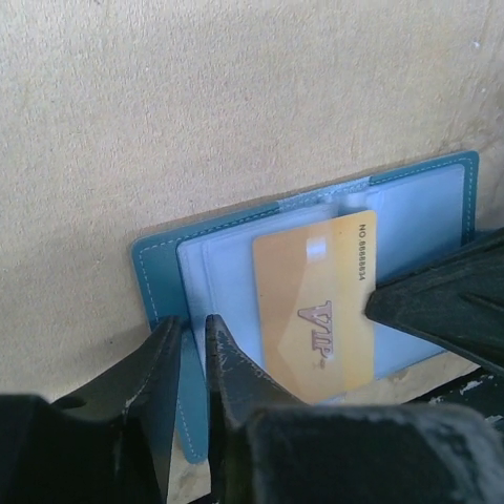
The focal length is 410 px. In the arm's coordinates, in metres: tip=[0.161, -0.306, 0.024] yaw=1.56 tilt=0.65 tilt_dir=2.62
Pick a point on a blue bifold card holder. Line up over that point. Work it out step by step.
Blue bifold card holder: at (194, 268)
Spot straight below the gripper: (186, 316)
Error right in the image ≈ 0.003 m
Error up in the image ≈ 0.019 m
Image right, in the arm's axes = (cos(yaw), sin(yaw)) = (cos(1.56), sin(1.56)) = (0.011, 1.000)
Image up, in the arm's axes = (-sin(yaw), cos(yaw)) = (-1.000, 0.011)
Move = error right * image right + error up * image up = 0.003 * (0.011, 1.000) + 0.019 * (-1.000, 0.011) = (-0.019, 0.003) m
Goal = tip + move = (0.161, -0.306) + (-0.019, 0.003) = (0.142, -0.303) m
Length of the move = sqrt((-0.019)^2 + 0.003^2) = 0.019 m
Lined up to begin with (within 0.02 m)? 0.019 < 0.02, so yes
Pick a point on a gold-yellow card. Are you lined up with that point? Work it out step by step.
Gold-yellow card: at (313, 270)
Spot straight below the gripper: (186, 316)
Error right in the image ≈ 0.052 m
Error up in the image ≈ 0.014 m
Image right, in the arm's axes = (cos(yaw), sin(yaw)) = (cos(1.56), sin(1.56)) = (0.011, 1.000)
Image up, in the arm's axes = (-sin(yaw), cos(yaw)) = (-1.000, 0.011)
Move = error right * image right + error up * image up = 0.052 * (0.011, 1.000) + 0.014 * (-1.000, 0.011) = (-0.013, 0.052) m
Goal = tip + move = (0.161, -0.306) + (-0.013, 0.052) = (0.148, -0.254) m
Length of the move = sqrt((-0.013)^2 + 0.052^2) = 0.054 m
Lined up (within 0.02 m)? 0.054 >= 0.02, so no
